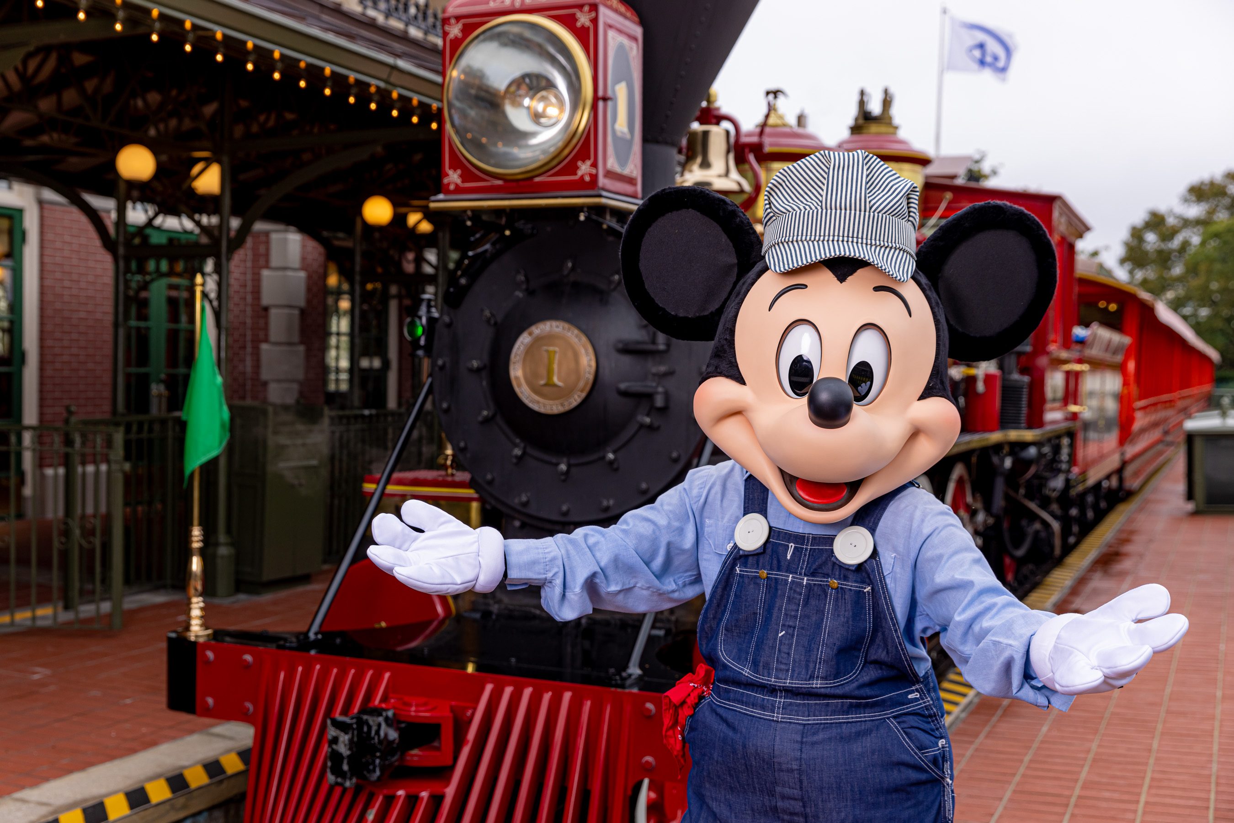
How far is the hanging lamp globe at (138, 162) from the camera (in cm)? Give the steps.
Edges: (115, 162), (156, 162)
Real size: about 24.0 cm
Apparent size = 156 - 115 = 41 px
Focal length: about 1110 px
Depth = focal length * real size / apparent size = 1110 * 24.0 / 41 = 649.8 cm
